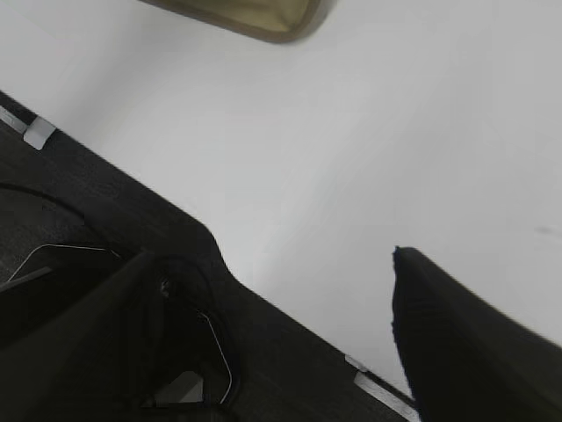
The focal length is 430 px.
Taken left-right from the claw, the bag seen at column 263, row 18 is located 7 millimetres to the left.
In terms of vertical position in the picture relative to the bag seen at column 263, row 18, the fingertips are further down.
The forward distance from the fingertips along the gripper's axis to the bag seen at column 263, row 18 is 343 millimetres.
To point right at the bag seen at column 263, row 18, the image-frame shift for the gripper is up.
